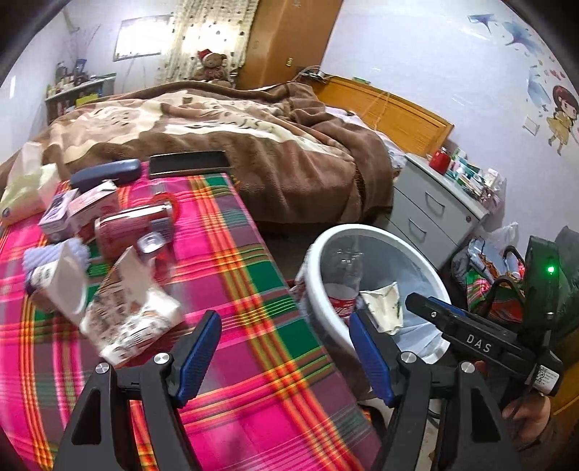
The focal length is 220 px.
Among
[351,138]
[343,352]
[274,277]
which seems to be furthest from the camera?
[351,138]

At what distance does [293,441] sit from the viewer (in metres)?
0.129

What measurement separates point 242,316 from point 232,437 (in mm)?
111

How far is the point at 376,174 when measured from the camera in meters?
0.746

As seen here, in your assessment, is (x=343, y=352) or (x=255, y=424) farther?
(x=343, y=352)

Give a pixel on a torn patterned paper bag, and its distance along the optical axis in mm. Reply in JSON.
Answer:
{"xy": [134, 319], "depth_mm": 145}

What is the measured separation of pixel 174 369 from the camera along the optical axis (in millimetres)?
69

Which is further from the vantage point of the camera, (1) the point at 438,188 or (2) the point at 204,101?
(2) the point at 204,101

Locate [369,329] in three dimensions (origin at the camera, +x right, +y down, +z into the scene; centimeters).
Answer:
(3.9, 3.5, 9.6)

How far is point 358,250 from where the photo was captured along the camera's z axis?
363 mm

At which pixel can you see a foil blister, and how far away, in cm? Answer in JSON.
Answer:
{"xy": [150, 245], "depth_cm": 17.6}

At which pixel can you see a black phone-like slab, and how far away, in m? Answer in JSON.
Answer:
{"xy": [188, 163], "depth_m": 0.351}

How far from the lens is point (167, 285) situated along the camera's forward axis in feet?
0.648

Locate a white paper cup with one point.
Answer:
(69,286)

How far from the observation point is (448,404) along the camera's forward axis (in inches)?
2.09

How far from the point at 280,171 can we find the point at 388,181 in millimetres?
451

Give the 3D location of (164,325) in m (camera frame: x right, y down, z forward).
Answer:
(-0.096, 0.056, 0.152)

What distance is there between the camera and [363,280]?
0.395 meters

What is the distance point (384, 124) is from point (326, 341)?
136.1 centimetres

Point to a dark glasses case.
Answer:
[105, 174]

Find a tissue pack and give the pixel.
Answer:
[25, 188]

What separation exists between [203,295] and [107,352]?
109 millimetres

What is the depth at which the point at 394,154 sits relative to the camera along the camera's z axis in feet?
2.780
